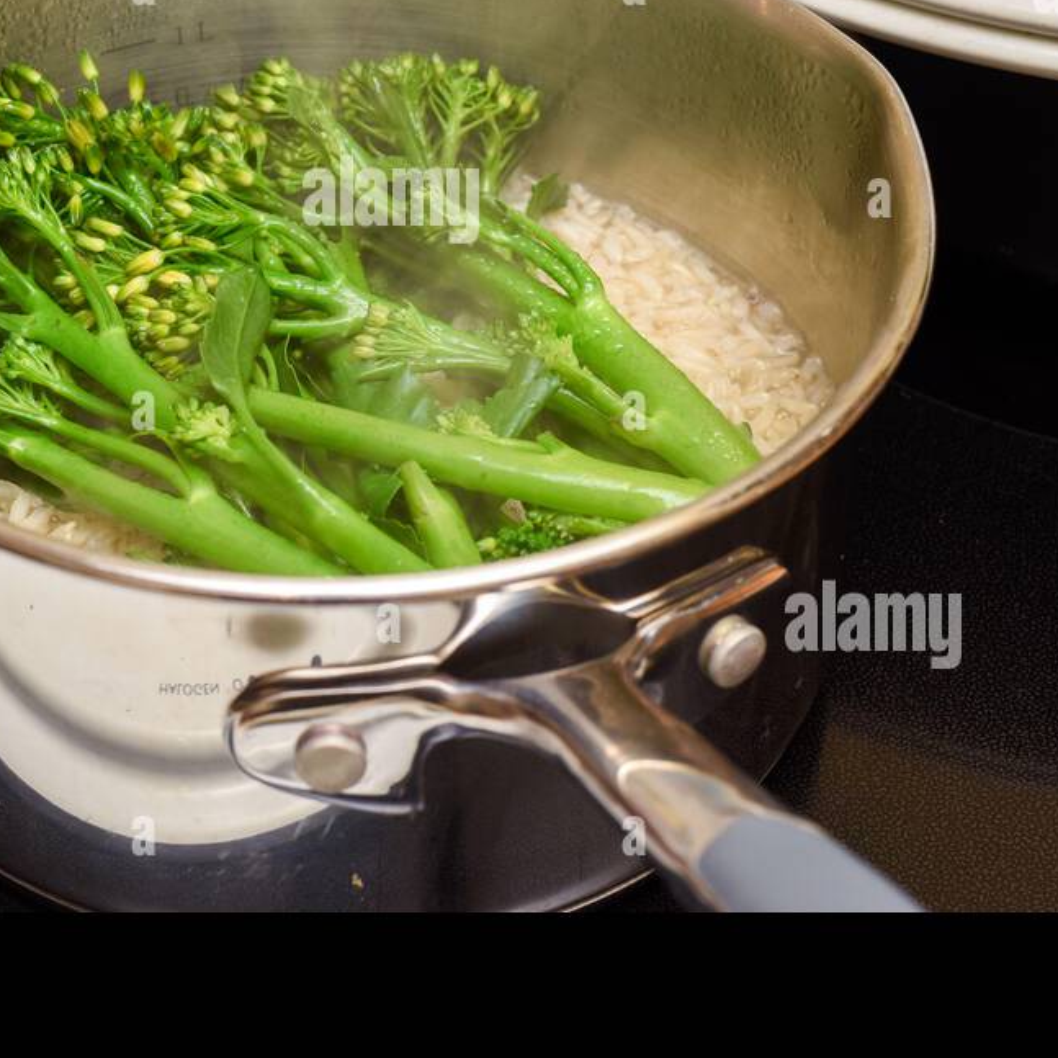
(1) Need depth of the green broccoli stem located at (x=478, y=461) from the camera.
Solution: About 17.9 in
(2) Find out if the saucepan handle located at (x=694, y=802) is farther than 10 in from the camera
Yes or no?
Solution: Yes
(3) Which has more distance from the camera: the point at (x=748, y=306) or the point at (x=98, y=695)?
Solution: The point at (x=748, y=306)
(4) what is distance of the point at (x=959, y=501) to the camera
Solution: About 20.3 in
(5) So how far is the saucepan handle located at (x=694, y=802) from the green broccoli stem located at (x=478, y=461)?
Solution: About 3.9 in
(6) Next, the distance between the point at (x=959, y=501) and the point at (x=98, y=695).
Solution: About 7.3 in
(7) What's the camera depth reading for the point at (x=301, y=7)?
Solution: About 21.1 in
